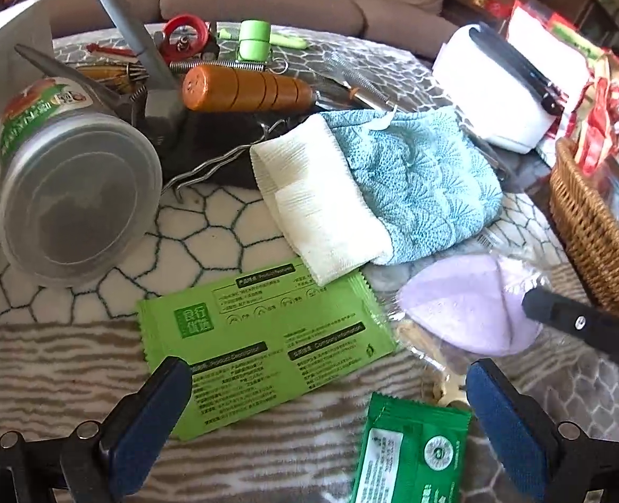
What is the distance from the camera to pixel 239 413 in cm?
12.8

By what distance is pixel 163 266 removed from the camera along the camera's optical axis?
0.163 m

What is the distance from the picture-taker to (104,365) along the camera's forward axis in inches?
4.91

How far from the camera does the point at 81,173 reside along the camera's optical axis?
4.26 inches

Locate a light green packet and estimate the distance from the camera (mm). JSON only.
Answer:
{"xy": [262, 328], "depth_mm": 156}

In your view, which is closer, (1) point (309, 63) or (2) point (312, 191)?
(2) point (312, 191)

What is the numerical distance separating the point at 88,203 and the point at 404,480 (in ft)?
0.602

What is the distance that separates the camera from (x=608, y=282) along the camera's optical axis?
22.1 cm

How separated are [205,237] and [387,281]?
0.359 ft

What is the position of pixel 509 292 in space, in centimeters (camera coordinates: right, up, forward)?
(11.7, -2.3, 16.6)

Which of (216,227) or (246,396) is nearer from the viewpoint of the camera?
(246,396)

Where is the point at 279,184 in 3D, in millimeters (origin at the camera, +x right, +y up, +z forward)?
(-19, 40, 196)

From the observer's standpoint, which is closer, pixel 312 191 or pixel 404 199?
pixel 312 191

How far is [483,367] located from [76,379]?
0.555ft

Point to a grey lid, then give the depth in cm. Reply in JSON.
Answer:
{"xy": [70, 189], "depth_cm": 10.7}

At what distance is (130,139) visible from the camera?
12.1 centimetres

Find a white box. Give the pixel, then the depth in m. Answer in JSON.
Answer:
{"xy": [496, 83], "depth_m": 0.324}

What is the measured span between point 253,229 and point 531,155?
44.6 cm

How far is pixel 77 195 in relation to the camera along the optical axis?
0.112m

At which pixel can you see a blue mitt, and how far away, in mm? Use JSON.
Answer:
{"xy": [384, 189], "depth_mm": 206}

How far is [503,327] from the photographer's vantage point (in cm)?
15.8

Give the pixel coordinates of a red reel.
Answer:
(184, 32)
